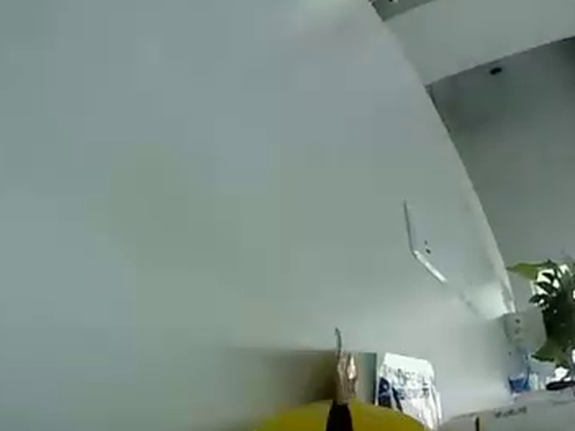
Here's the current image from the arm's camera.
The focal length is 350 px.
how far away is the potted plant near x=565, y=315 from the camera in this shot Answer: Approx. 726 mm.
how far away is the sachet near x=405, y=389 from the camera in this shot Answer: Approx. 185 mm.
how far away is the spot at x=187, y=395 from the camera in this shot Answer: Approx. 89 mm.
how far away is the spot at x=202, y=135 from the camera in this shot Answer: Approx. 132 mm.
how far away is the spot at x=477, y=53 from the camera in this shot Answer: Approx. 2122 mm.
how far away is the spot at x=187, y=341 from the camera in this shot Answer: Approx. 97 mm.
